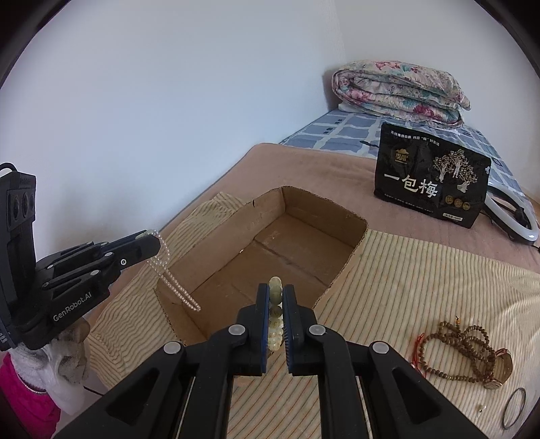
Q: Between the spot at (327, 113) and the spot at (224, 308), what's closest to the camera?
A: The spot at (224, 308).
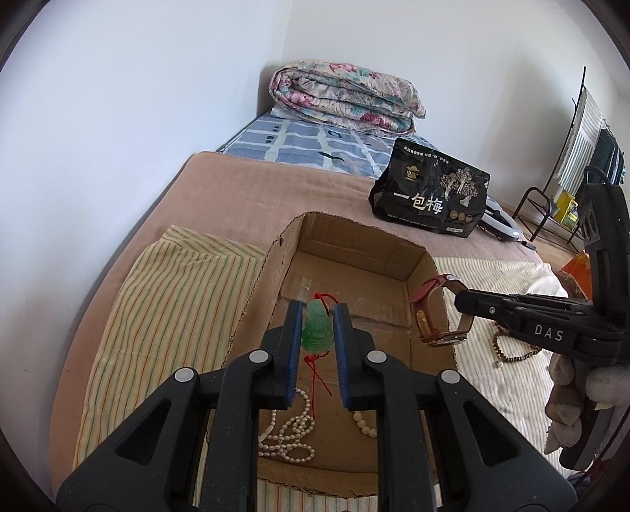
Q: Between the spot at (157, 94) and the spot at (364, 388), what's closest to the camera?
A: The spot at (364, 388).
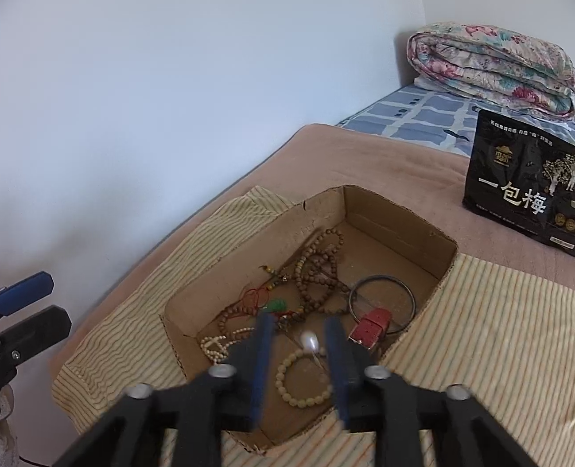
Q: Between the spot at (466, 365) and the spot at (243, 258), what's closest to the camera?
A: The spot at (466, 365).
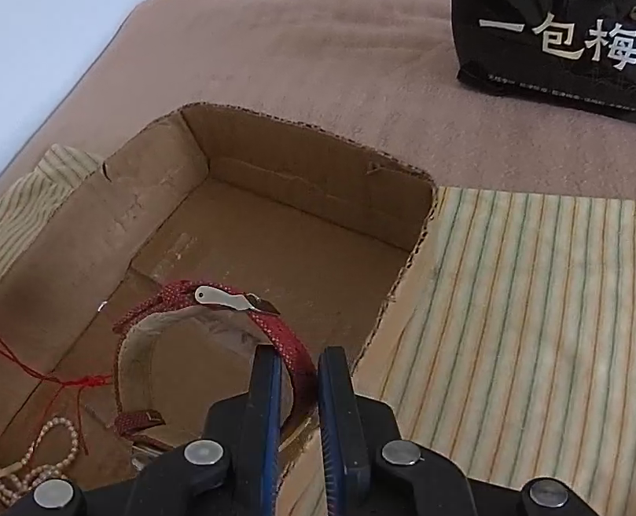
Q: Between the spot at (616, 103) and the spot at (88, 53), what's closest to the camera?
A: The spot at (616, 103).
